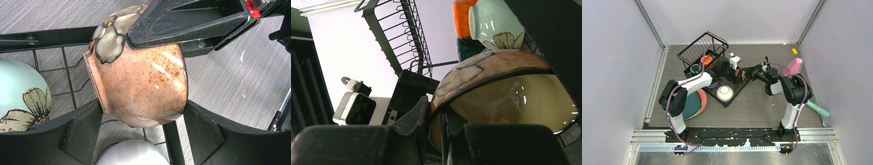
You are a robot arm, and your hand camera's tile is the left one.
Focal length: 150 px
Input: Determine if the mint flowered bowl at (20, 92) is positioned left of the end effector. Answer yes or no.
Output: Yes
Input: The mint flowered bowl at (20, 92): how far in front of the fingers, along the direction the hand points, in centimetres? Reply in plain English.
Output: To be level with the mint flowered bowl at (20, 92), the gripper must still advance 1.1 centimetres.
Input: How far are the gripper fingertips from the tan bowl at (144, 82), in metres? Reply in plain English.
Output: From the fingertips, the distance to the tan bowl at (144, 82) comes to 0.047 metres.
